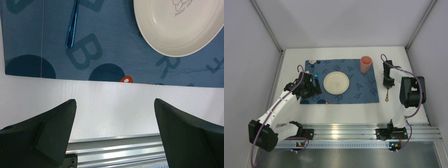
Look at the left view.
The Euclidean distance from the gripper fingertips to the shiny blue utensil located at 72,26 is 5.5 inches.
